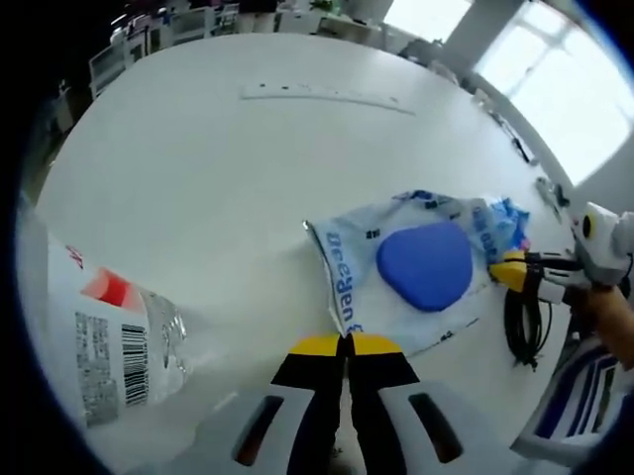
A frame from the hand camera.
Q: Figure out whether the point at (473, 125) or the point at (262, 258) is nearer the camera.
A: the point at (262, 258)
Q: The point at (384, 255) — depth?
A: 14.9 centimetres
Q: What is the depth value of the point at (466, 289)?
A: 16.3 centimetres
Q: When you look at this picture and think about how far things are from the camera, which would you say is nearer, the point at (400, 183) or the point at (317, 191)?
A: the point at (317, 191)
Q: Where along the depth axis is the point at (174, 128), counting from the camera?
A: 15.4 centimetres
